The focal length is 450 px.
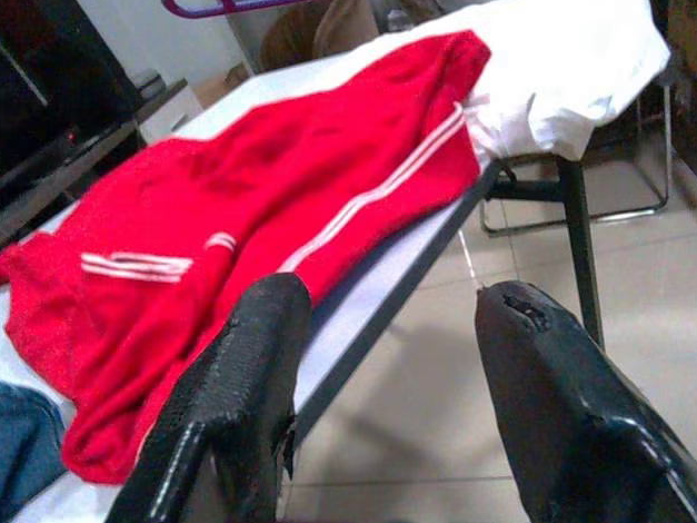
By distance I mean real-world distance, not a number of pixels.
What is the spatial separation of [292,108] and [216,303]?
0.221 metres

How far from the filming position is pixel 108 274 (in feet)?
0.993

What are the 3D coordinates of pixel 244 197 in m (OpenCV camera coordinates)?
(-0.082, -0.050, 0.359)

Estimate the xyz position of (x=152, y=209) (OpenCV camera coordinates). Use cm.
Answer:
(-18.7, -4.9, 43.5)

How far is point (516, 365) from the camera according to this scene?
7.7cm

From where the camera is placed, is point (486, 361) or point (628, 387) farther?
point (486, 361)

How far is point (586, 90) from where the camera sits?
0.342 metres

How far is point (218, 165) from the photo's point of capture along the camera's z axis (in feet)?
1.488

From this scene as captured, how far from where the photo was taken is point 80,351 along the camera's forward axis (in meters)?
0.298

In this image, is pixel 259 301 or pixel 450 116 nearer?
pixel 259 301

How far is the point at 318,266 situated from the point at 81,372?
0.167m

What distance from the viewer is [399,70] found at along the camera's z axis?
0.365 meters

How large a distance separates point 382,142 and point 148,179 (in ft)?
1.091

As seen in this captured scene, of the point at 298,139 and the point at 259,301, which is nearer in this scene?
the point at 259,301

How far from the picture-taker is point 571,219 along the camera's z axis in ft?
2.090

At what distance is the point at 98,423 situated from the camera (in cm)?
23.2

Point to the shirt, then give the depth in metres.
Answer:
(269,208), 0.320 metres

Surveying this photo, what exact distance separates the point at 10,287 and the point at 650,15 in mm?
707
